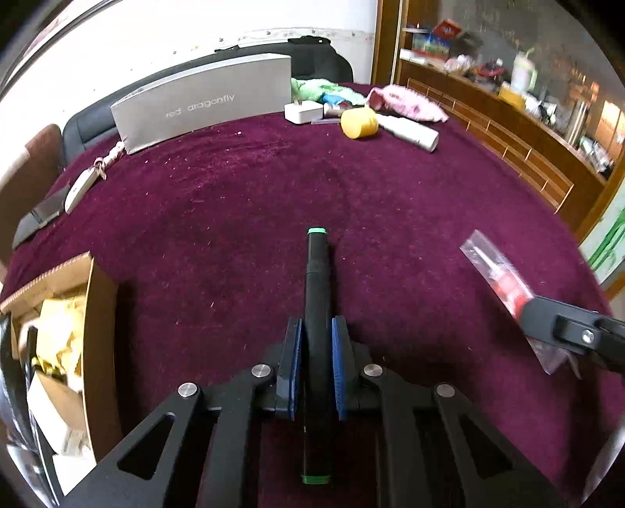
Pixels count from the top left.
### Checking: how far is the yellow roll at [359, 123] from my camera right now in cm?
25.2cm

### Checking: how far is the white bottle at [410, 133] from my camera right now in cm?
26.5cm

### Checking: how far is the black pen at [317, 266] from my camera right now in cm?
13.8cm

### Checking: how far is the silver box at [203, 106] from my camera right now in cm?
26.8cm

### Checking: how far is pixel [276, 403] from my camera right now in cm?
6.6cm

